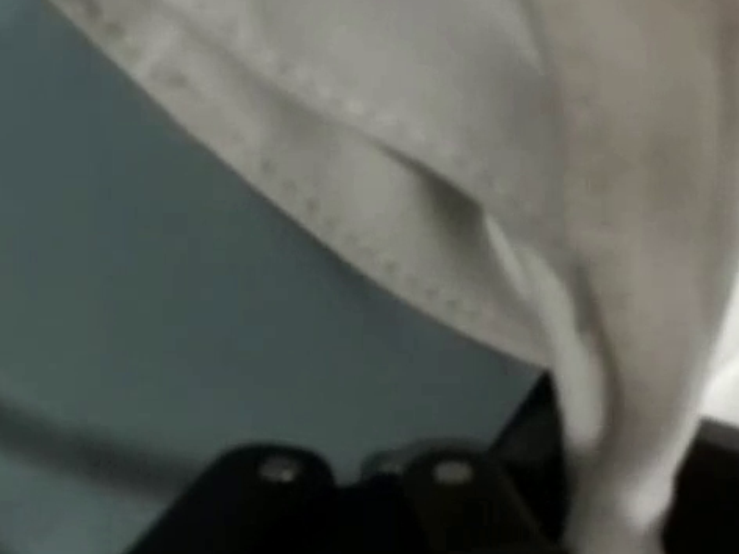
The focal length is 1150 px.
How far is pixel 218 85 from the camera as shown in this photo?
15.8 centimetres

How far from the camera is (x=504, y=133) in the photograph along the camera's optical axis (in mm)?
149

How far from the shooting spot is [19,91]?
0.522 feet

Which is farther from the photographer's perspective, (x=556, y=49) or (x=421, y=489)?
(x=556, y=49)

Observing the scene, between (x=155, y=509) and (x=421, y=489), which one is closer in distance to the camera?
(x=421, y=489)

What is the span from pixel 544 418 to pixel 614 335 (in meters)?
0.016

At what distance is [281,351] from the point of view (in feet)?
0.543

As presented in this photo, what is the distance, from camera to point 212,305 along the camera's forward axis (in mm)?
164

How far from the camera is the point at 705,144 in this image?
0.468 feet

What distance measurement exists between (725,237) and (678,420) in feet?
0.078

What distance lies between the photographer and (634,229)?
5.58 inches

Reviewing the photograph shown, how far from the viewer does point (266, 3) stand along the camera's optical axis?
0.150 metres

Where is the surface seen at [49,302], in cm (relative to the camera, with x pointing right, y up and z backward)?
(-4.5, -0.4, -16.2)

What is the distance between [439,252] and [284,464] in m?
0.046

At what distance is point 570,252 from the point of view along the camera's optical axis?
0.145 meters

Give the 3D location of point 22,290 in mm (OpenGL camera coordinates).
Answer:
(-48, -2, -161)

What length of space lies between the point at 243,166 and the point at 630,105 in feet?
0.173

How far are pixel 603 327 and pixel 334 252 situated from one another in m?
0.044

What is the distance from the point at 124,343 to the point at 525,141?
0.207 ft

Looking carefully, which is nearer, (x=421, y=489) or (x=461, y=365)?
(x=421, y=489)

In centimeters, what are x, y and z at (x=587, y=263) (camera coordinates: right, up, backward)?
(2.7, 0.2, -14.1)
